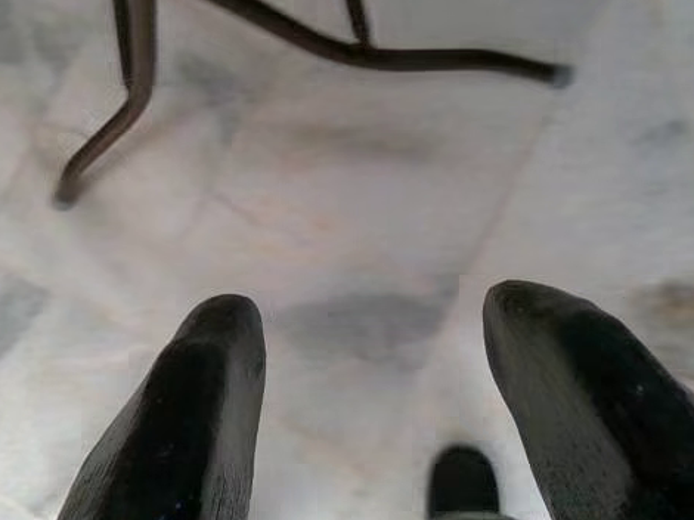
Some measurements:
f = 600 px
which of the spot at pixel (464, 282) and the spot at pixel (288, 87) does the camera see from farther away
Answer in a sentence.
The spot at pixel (288, 87) is further.
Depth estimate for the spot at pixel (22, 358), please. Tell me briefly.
74.5 centimetres from the camera.
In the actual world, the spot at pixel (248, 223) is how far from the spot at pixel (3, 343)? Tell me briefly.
Best guess: 36.4 centimetres.
